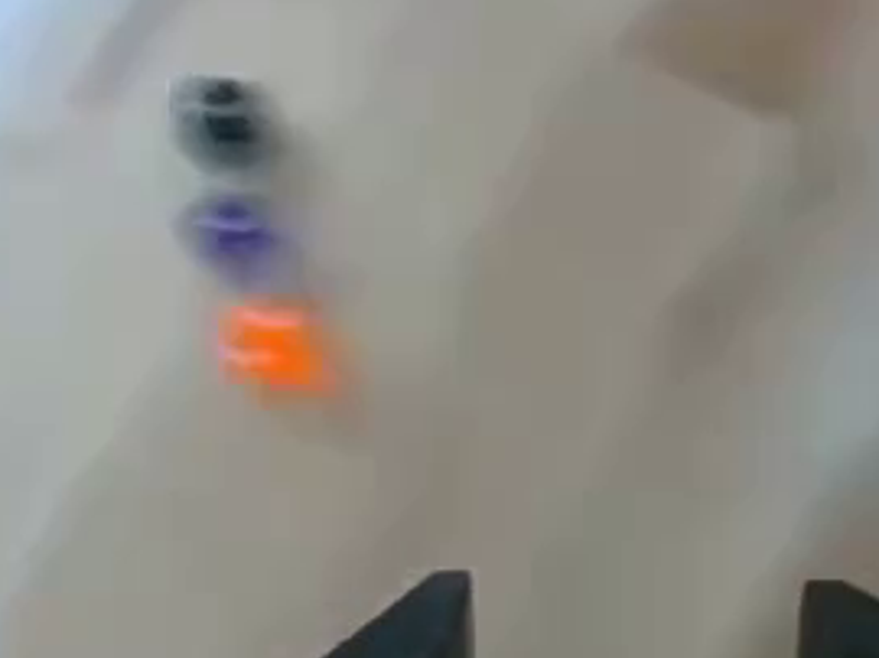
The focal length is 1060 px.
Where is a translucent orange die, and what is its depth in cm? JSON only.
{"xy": [275, 350], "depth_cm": 22.2}
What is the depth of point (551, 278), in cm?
22.0
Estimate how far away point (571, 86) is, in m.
0.23
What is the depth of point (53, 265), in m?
0.23
